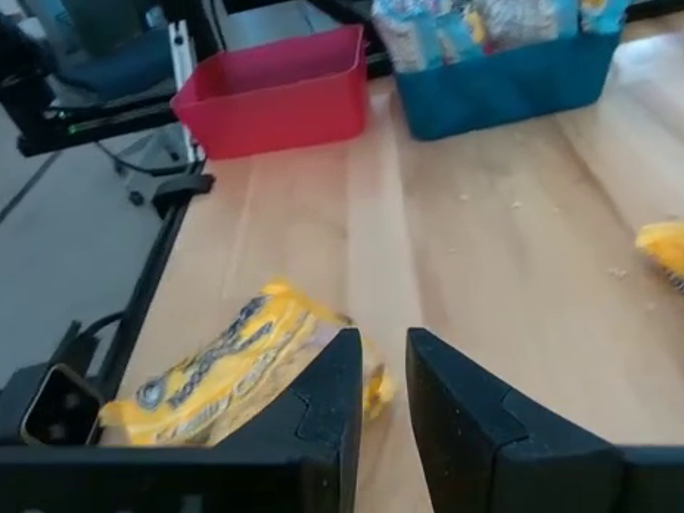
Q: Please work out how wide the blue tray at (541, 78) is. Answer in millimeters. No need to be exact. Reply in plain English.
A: I'd put it at 58 mm.
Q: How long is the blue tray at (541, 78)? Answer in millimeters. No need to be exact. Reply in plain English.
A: Roughly 176 mm.
